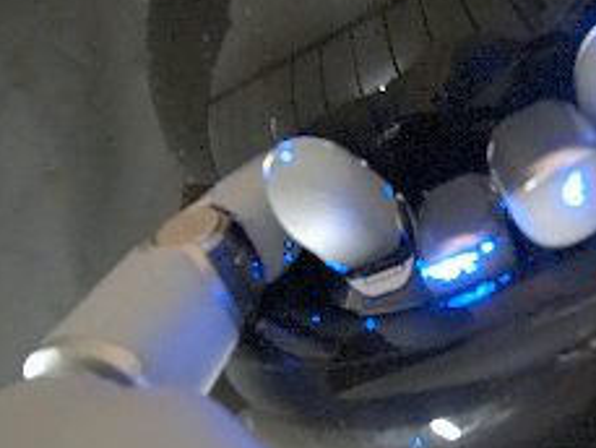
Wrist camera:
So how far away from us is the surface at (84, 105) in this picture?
Around 69.3cm
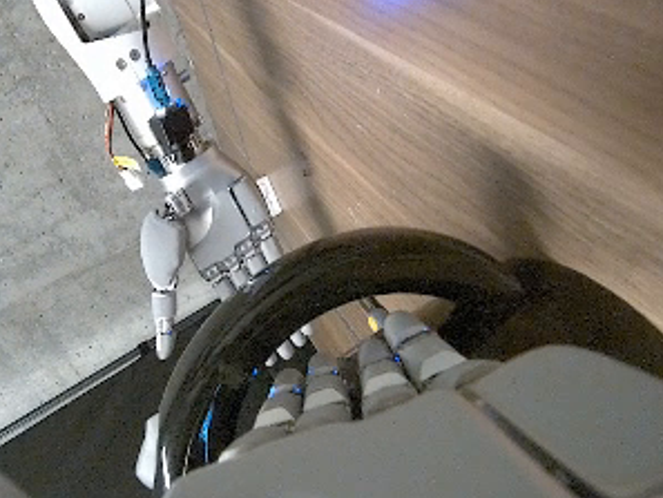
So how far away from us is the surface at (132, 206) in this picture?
Around 96.8cm
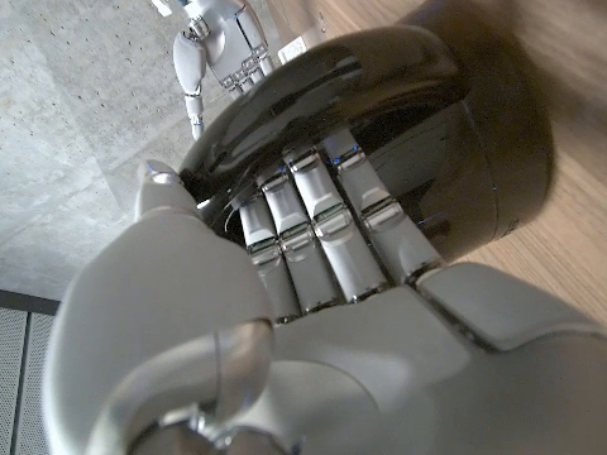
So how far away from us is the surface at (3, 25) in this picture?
Around 61.0cm
